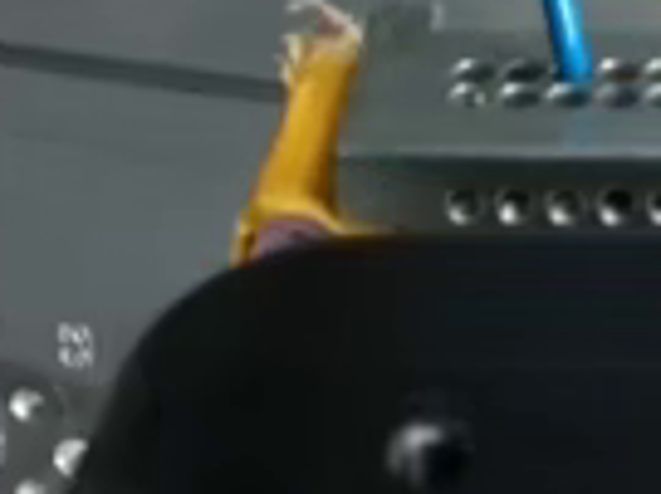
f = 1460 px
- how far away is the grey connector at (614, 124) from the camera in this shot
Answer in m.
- 0.120 meters
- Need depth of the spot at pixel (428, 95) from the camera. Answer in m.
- 0.127 meters
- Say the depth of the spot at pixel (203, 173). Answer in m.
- 0.270 meters
